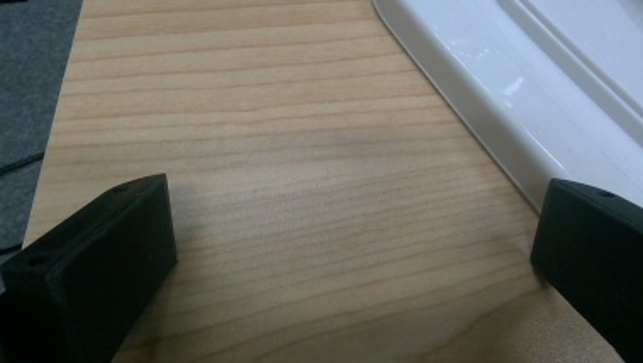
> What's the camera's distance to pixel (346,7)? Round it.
About 0.13 metres
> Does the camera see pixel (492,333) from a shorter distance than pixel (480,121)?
Yes
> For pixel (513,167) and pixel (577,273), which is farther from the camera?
Pixel (513,167)
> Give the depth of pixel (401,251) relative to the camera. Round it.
About 0.10 metres
